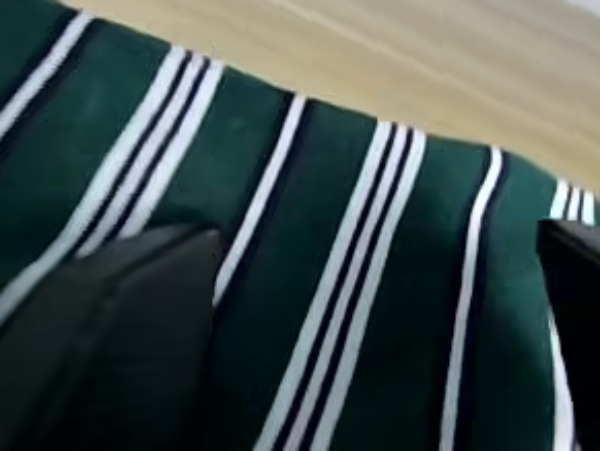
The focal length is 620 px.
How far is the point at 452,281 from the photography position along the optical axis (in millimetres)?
119

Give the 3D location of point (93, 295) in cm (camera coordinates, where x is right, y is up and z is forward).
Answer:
(-2.2, -0.7, 6.8)

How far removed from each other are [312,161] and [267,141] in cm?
1.1

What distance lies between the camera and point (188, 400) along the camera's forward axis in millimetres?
86

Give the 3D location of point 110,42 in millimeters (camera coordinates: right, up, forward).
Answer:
(-41, 40, 135)

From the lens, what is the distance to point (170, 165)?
0.401ft

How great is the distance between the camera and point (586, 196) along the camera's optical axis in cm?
15.3

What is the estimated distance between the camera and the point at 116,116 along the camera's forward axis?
0.125m

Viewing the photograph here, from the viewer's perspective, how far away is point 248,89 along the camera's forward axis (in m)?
0.140

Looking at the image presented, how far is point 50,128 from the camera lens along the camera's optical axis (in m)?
0.121

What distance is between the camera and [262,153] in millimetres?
129

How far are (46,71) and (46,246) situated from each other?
40 mm

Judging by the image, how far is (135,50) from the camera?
137 mm

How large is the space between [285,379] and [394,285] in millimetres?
29

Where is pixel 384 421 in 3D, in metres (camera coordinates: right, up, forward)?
(0.013, -0.030, 0.099)
